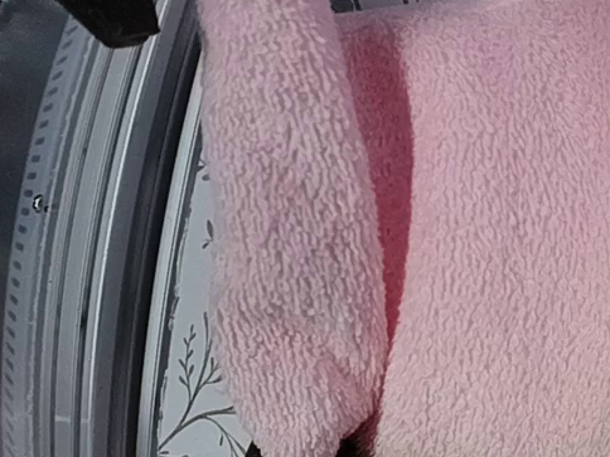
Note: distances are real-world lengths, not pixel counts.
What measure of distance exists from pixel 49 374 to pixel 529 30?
244mm

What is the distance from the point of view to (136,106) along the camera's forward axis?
0.559ft

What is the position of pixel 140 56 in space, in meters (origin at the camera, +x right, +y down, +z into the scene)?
(-0.075, -0.079, 0.176)

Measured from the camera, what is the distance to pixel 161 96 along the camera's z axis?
17.3cm

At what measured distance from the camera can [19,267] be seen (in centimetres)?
22.1

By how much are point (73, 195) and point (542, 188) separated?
0.651ft

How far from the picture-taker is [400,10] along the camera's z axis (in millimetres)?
95

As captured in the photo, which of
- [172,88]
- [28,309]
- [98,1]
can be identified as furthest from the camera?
[28,309]

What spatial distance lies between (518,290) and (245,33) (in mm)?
72

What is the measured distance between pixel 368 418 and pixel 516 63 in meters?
0.081

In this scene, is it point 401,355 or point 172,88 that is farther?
point 172,88

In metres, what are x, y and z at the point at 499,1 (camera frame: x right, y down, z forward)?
(0.045, -0.052, 0.083)

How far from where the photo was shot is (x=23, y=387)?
0.676ft

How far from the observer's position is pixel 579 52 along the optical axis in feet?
0.236

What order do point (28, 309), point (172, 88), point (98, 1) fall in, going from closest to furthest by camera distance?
point (98, 1), point (172, 88), point (28, 309)

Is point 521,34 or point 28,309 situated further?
point 28,309

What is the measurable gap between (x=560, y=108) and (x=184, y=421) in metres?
0.139

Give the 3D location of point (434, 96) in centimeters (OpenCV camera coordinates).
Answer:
(2.7, -2.8, 8.5)

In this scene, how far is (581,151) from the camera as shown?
0.233ft

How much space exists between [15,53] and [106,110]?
0.248 metres

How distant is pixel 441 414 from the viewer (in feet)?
0.254

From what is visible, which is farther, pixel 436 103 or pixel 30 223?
pixel 30 223

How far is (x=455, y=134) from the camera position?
0.270 ft
